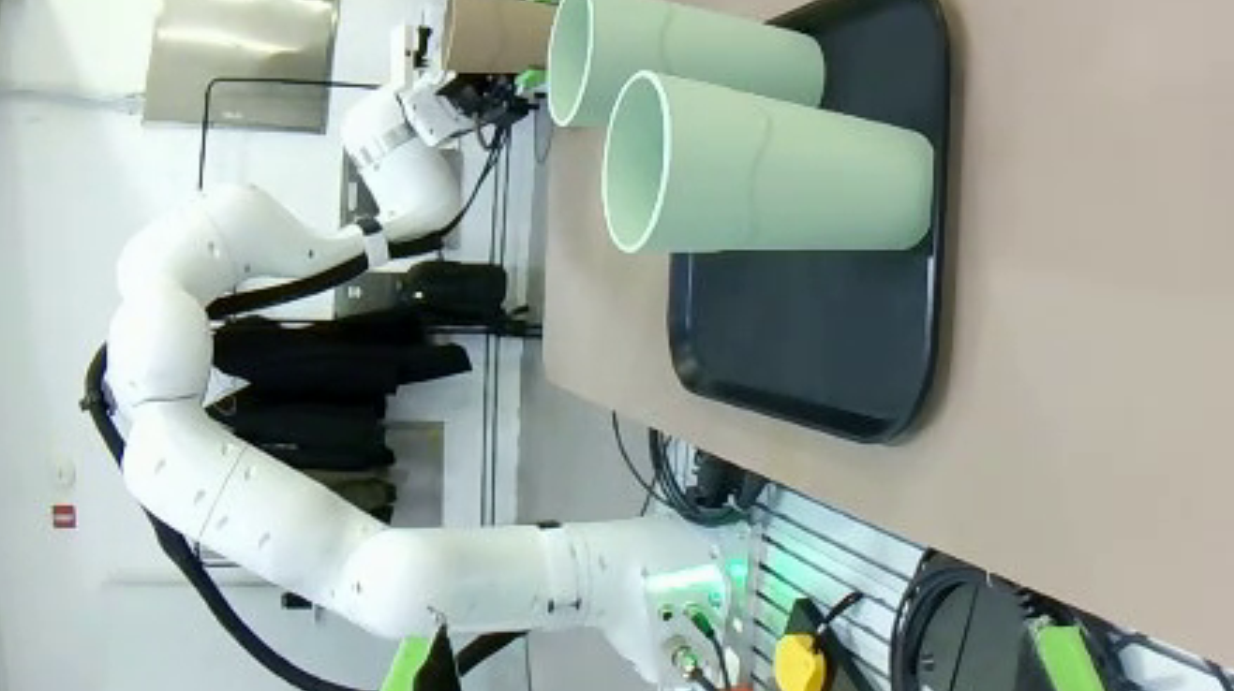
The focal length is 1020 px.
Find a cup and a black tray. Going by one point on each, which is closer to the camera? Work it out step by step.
Cup: at (611, 32), depth ≈ 54.5 cm
Black tray: at (805, 338), depth ≈ 64.2 cm
Compare the depths: 54.5 < 64.2
Answer: cup
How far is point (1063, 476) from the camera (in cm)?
43.5
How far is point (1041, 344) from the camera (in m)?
0.451
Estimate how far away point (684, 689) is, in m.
1.026
